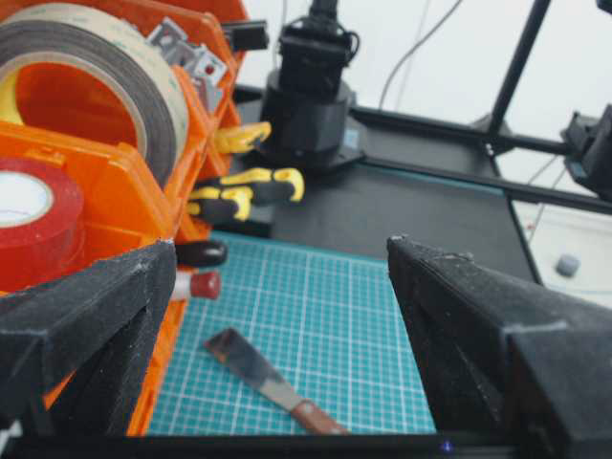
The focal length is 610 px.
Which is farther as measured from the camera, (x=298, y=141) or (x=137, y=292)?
(x=298, y=141)

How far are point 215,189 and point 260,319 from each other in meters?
0.176

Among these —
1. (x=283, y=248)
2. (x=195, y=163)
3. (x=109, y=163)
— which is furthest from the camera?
(x=283, y=248)

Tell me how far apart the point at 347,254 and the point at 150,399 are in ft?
1.382

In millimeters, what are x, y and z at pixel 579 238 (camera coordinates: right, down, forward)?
(1179, 53, 2507)

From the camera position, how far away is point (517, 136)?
108.9 cm

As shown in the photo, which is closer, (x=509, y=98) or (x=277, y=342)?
(x=277, y=342)

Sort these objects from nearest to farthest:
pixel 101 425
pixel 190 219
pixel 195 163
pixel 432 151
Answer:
1. pixel 101 425
2. pixel 195 163
3. pixel 190 219
4. pixel 432 151

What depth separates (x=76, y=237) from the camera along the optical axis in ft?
0.833

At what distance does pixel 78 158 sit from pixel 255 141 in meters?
0.303

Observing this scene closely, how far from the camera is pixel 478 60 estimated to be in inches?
80.37

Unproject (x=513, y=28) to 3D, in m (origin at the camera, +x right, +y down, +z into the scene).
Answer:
(0.713, -0.646, 1.981)

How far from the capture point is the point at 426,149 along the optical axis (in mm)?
1010

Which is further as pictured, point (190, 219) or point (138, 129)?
point (190, 219)

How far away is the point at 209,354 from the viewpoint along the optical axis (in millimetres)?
564

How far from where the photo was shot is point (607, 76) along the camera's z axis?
2002 millimetres

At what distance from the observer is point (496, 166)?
99.9 centimetres

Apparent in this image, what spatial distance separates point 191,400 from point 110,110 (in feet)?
0.854

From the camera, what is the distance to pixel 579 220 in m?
2.625

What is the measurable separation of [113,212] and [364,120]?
2.641ft

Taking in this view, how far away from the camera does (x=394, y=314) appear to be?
65.3 cm

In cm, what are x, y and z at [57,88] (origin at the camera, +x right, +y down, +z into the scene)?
(-14.7, -8.5, 37.6)

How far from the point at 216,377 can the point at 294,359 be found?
7.7 cm
